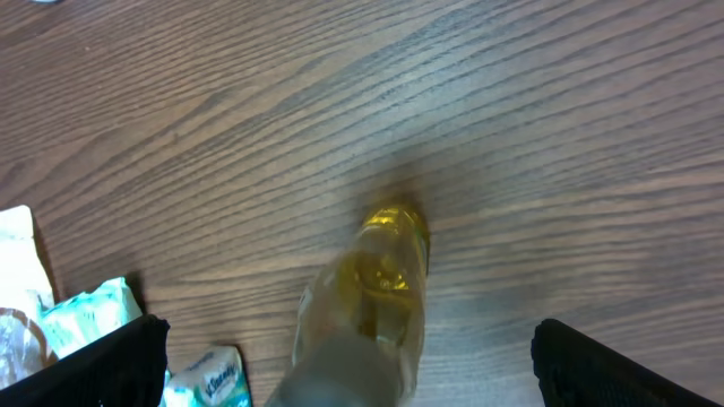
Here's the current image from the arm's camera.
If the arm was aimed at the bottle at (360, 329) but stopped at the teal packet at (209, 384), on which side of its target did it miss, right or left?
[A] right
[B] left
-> B
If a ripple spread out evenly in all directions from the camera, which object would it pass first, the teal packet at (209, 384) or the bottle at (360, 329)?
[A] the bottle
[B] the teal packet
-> A
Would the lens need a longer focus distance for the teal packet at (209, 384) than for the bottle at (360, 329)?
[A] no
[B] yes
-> B
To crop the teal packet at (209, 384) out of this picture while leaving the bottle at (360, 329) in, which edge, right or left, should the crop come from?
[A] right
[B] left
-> B
